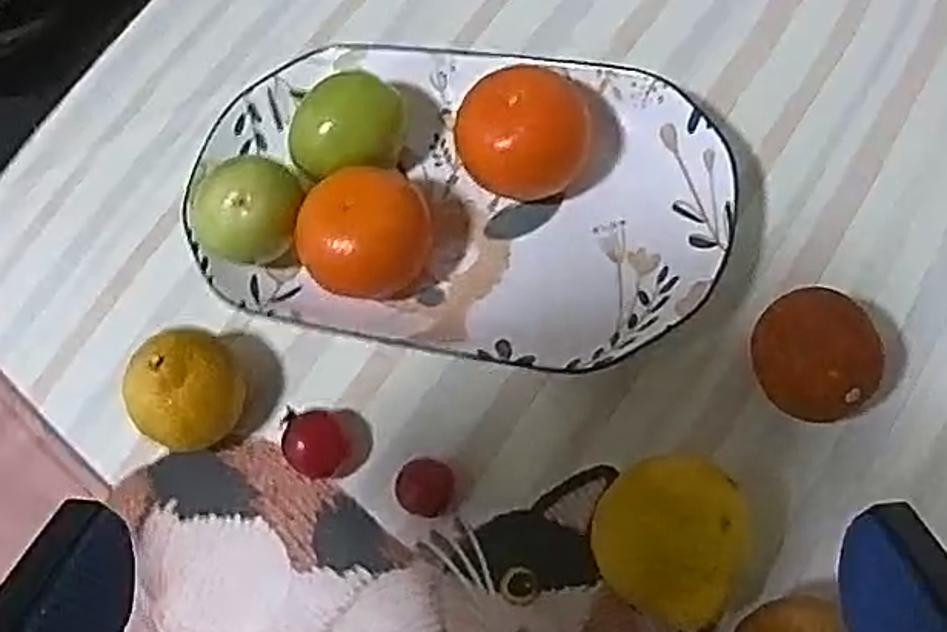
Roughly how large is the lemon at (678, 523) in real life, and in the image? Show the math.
Actual size ≈ 6.1 cm
Edge pixels: (635, 606), (711, 461)
Size in the image = √((711 - 635)² + (606 - 461)²) = 164 px
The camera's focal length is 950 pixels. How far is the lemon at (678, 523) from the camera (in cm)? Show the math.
Depth = focal length · actual size / size in the image = 950 · 6.1 / 164 = 35.3 cm
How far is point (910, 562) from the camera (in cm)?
9.7
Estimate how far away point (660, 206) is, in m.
0.444
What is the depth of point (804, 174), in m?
0.445
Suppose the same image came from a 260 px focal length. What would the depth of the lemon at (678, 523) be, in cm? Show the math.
Depth = focal length · actual size / size in the image = 260 · 6.1 / 164 = 9.7 cm
